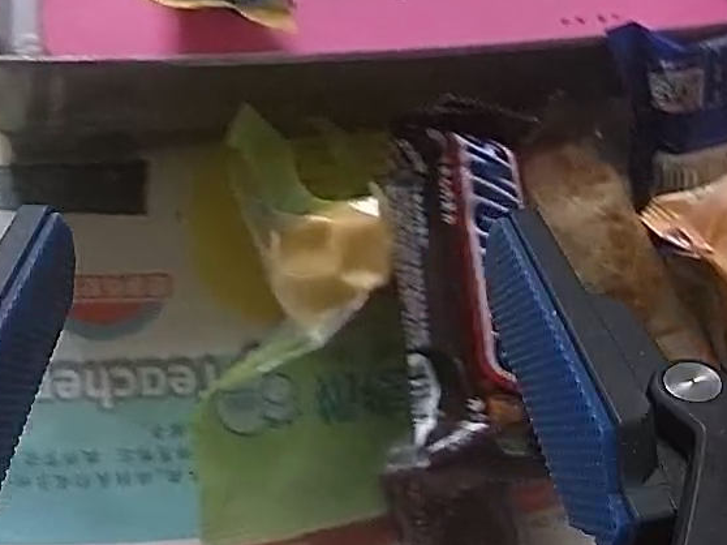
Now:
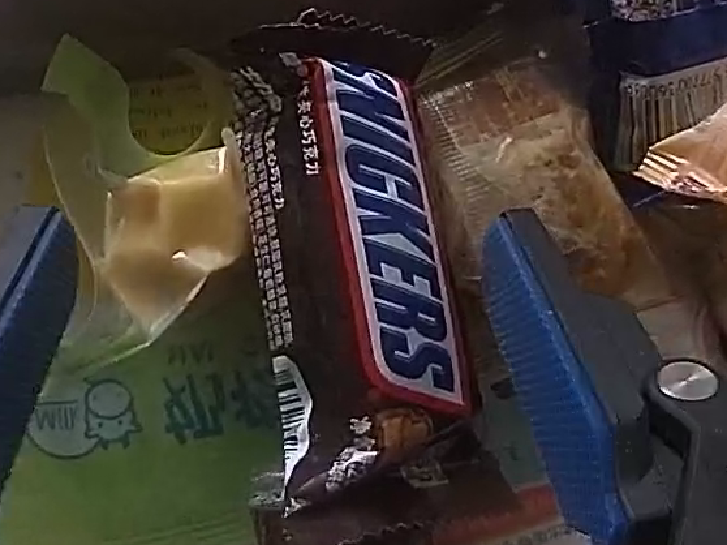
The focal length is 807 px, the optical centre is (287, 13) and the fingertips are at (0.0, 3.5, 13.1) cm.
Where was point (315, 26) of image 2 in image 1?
[453, 110]
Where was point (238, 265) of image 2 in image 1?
[387, 286]
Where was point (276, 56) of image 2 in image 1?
[424, 132]
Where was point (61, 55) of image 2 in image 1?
[240, 119]
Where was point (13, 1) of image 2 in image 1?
[209, 77]
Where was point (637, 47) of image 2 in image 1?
[670, 132]
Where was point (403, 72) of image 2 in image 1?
[514, 146]
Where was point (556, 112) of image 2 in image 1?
[609, 180]
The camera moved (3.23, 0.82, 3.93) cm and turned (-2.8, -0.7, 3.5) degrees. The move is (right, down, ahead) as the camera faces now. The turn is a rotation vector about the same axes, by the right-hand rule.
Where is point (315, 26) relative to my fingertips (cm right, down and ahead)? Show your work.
Same point in image 1: (453, 110)
Lens distortion: small
Corrected for the turn = (453, 110) rotated by (2.8, 0.7, -3.5) degrees = (467, 60)
Parallax in x = 467 - 315 = 152 px
Pixels from centre = 467 - 287 = 180 px
Depth = (focal length · move right - pixels from centre · move ahead) / parallax = (807 · 3.23 - 180 · 3.93) / 152 = (2606.61 - 707.4) / 152 = 1899.21 / 152 = 12.5 cm
Right of the camera = (x - centre x) · depth / focal length = (315 - 287) · 12.5 / 807 = 0.4 cm
Down from the camera = (y - centre y) · depth / focal length = (26 - 13) · 12.5 / 807 = 0.2 cm
Offset = (right, down, depth) - fingertips = (0.4, 0.2, 12.5) - (0.0, 3.5, 13.1) = (0.4, -3.3, -0.6) cm
Between the fingers? no
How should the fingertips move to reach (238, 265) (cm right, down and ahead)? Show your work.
Same point in image 1: (387, 286)
Lens distortion: small
Corrected for the turn = (387, 286) rotated by (2.8, 0.7, -3.5) degrees = (411, 236)
Parallax in x = 411 - 238 = 173 px
Pixels from centre = 411 - 287 = 124 px
Depth = (focal length · move right - pixels from centre · move ahead) / parallax = (807 · 3.23 - 124 · 3.93) / 173 = (2606.61 - 487.32) / 173 = 2119.29 / 173 = 12.3 cm
Right of the camera ≈ -0.8 cm
Down from the camera ≈ 4.0 cm
Offset = (right, down, depth) - fingertips = (-0.8, 4.0, 12.3) - (0.0, 3.5, 13.1) = (-0.8, 0.5, -0.8) cm
Between the fingers? yes
